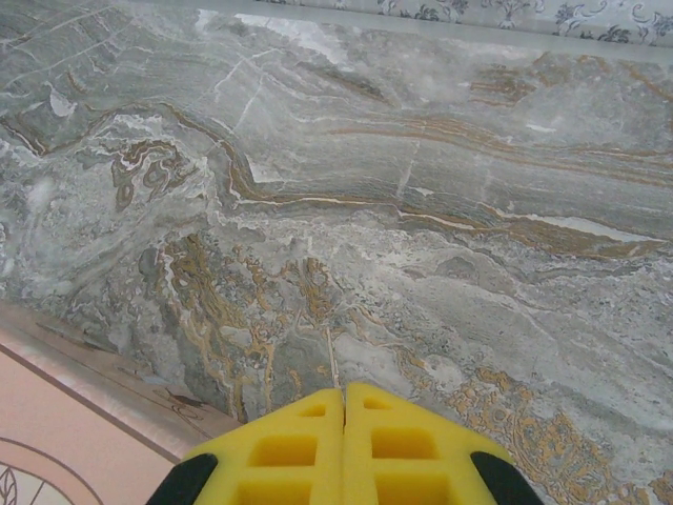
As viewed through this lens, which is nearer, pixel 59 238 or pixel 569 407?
pixel 569 407

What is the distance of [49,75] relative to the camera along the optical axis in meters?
0.286

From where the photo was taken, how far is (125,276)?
0.693ft

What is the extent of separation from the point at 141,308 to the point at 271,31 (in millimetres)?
197

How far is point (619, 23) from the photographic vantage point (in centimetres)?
23.5

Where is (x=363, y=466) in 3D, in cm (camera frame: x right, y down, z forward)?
(0.4, 3.2, 6.1)

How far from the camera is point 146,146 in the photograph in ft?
0.806

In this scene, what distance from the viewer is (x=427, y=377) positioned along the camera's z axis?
6.74 inches

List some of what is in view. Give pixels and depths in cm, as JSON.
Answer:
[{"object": "table", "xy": [420, 209], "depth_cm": 20.3}]

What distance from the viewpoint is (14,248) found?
0.228 meters

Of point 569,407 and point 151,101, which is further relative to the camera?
point 151,101

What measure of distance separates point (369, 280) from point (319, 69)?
0.464 ft

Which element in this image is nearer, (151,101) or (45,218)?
(45,218)

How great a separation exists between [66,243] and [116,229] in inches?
1.14

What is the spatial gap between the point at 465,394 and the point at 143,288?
16.0cm

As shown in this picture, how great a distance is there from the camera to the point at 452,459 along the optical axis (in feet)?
0.202

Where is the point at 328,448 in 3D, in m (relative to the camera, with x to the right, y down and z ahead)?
(-0.002, 0.032, 0.066)

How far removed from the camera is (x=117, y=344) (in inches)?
7.73
